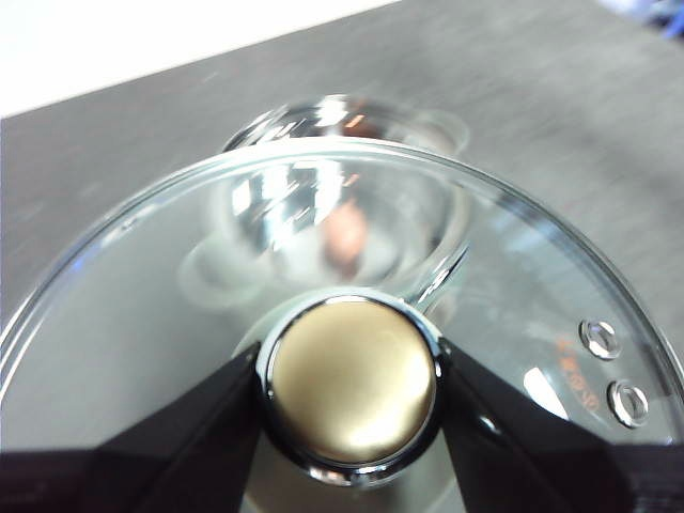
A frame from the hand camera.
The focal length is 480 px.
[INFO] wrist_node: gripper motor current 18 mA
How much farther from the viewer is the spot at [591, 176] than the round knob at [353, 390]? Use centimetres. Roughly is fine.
The spot at [591, 176] sits 53 centimeters further back.
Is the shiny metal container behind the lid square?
No, the shiny metal container is round.
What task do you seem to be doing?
Moving a lid with the gripper.
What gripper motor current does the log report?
The log reports a gripper motor current of 18 mA.
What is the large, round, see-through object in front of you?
It is a glass lid.
